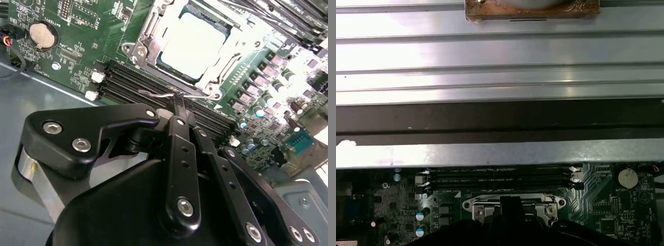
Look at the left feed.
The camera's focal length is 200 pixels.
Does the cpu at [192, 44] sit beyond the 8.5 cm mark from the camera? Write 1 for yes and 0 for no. 1
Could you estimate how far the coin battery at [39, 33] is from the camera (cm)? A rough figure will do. Depth: 16 cm.
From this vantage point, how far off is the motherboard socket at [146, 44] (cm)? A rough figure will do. About 17 cm.
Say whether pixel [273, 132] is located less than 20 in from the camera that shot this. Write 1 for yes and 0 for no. 1
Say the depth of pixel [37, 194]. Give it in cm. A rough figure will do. 8 cm.
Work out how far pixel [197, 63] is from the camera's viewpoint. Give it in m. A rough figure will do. That's 0.17 m.
